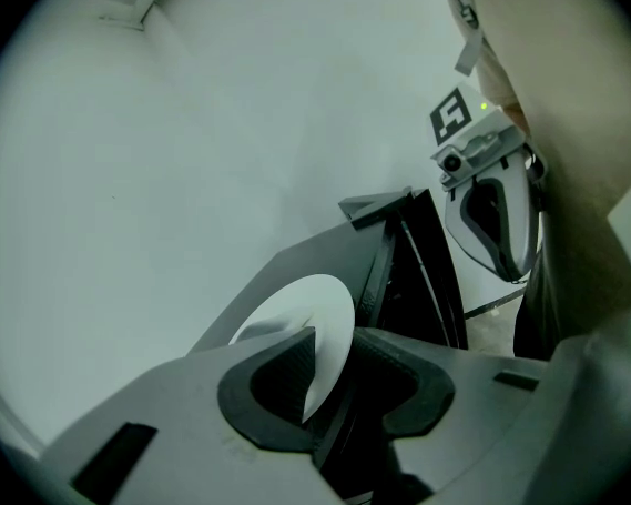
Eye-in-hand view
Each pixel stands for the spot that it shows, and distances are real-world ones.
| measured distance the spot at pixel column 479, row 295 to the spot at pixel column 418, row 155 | 0.928 m |
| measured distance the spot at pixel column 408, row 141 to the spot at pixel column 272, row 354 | 0.651 m |
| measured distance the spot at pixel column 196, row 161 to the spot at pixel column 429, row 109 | 0.789 m |
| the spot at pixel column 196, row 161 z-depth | 0.459 m |
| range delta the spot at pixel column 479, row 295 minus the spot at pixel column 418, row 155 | 0.282 m |
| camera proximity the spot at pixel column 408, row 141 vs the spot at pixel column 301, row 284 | The spot at pixel column 301, row 284 |
